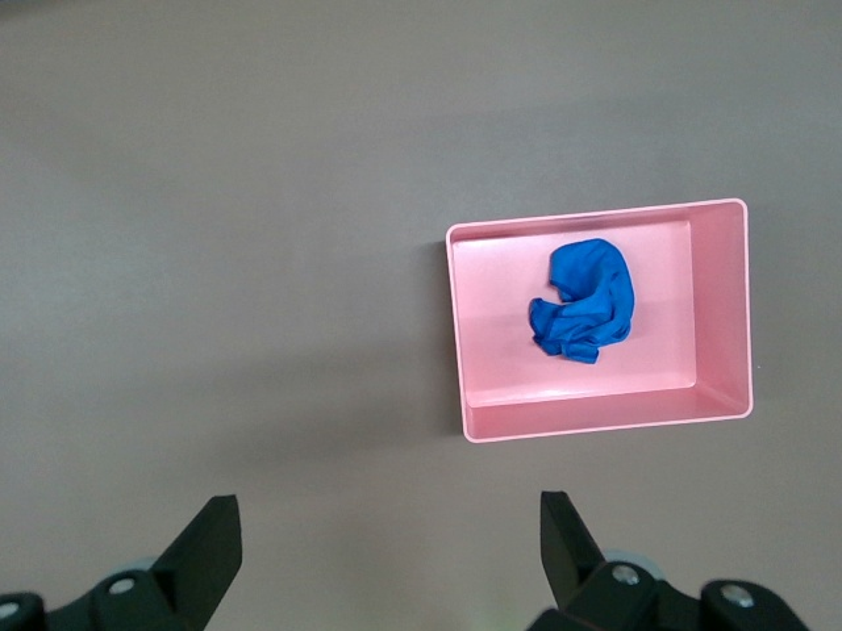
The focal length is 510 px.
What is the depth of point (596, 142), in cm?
61.9
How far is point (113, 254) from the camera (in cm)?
64.7
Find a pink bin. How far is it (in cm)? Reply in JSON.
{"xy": [682, 364], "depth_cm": 64.9}
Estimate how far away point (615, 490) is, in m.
0.669
